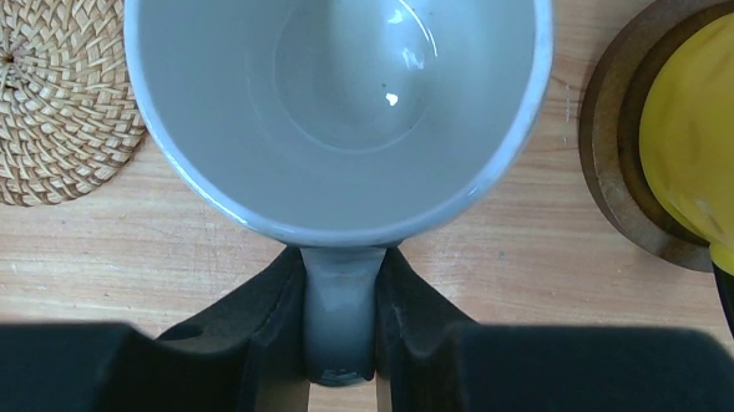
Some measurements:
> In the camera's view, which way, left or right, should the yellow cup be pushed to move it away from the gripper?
right
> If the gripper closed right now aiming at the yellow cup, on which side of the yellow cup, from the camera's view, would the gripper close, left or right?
left
